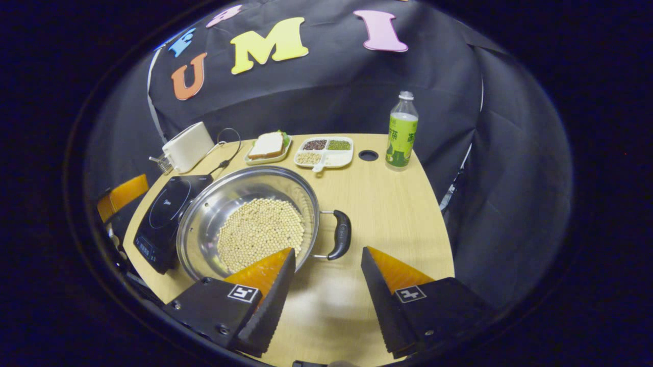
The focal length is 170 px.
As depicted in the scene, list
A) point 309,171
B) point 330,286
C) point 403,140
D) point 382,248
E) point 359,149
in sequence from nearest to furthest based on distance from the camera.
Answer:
1. point 330,286
2. point 382,248
3. point 403,140
4. point 309,171
5. point 359,149

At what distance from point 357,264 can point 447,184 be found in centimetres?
87.1

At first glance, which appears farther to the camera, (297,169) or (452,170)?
(452,170)

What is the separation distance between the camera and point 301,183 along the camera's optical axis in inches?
10.33

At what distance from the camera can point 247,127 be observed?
0.688 m

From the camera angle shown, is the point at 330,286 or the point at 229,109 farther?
the point at 229,109

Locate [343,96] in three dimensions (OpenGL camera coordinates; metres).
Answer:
(0.059, 0.405, -0.548)

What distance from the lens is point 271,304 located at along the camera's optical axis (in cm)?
6.5

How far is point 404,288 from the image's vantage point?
0.068m

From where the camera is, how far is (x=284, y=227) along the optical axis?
28.7cm

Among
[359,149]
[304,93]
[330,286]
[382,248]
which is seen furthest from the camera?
[304,93]

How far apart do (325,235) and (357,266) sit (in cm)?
8.6

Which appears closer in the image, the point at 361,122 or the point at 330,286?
the point at 330,286

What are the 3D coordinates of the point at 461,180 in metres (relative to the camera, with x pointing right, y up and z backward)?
(0.736, 0.046, -0.686)

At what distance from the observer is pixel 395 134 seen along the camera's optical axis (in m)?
0.316

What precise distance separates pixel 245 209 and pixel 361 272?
0.272 meters

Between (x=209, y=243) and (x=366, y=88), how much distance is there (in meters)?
0.726

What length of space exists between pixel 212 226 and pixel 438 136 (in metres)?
0.878

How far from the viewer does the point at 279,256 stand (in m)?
0.121

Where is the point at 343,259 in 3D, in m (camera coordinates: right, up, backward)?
(0.025, -0.131, -0.241)

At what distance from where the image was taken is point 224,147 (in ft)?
2.016

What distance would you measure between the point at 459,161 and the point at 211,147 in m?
1.247

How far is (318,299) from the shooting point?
190 mm
